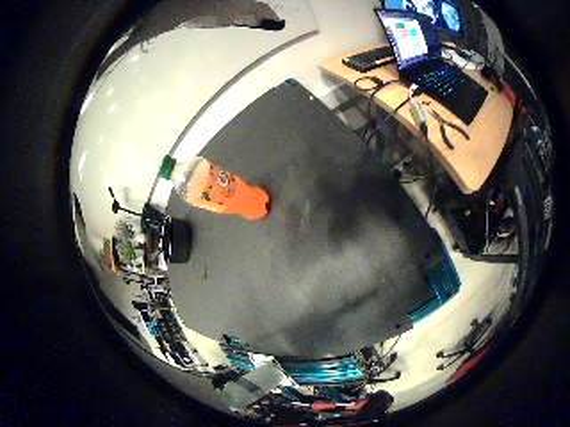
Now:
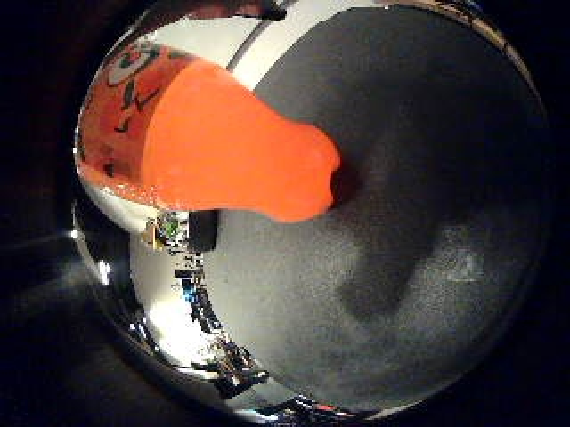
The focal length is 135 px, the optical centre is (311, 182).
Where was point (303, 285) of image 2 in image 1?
[257, 247]
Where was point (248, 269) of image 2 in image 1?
[226, 256]
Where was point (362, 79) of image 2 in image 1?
[279, 163]
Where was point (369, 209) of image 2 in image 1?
[276, 213]
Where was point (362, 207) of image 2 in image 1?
[274, 212]
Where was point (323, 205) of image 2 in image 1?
[262, 213]
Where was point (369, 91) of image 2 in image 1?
[280, 170]
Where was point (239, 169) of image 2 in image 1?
[245, 202]
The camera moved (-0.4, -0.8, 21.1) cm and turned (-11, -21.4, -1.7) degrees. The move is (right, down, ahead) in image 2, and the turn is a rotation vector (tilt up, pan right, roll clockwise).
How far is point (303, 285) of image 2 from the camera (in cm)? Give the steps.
Same point in image 1: (257, 247)
Lens distortion: too large to triangulate
Depth by eye ≈ 10.1 cm
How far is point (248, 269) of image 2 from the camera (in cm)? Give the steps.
Same point in image 1: (226, 256)
Lens distortion: too large to triangulate
Depth by eye ≈ 17.1 cm
